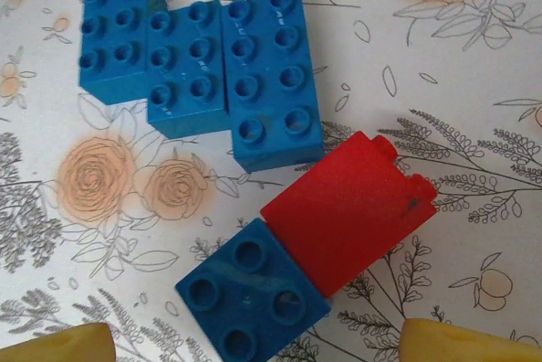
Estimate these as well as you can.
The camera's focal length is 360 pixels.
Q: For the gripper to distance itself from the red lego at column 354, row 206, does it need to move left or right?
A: left
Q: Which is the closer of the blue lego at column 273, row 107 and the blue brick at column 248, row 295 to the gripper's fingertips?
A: blue brick
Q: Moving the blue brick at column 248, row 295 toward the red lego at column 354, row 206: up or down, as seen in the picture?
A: up
